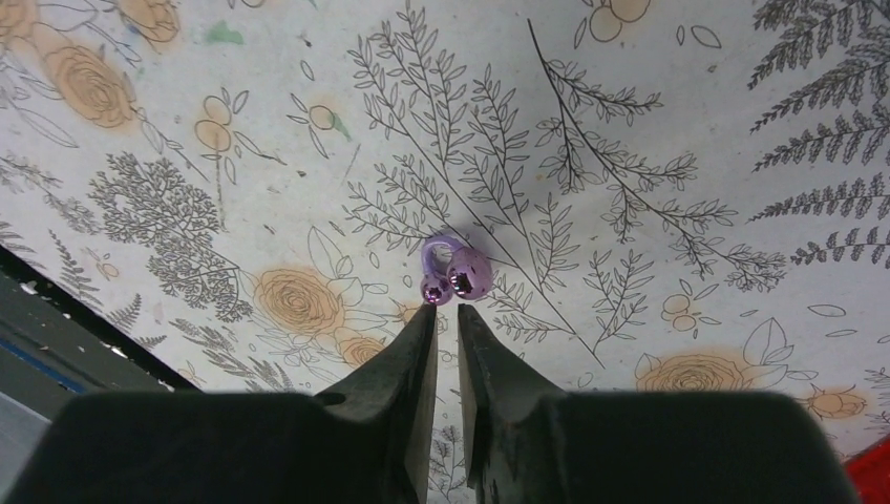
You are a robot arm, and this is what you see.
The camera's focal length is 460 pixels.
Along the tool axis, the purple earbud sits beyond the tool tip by 1.4 centimetres.
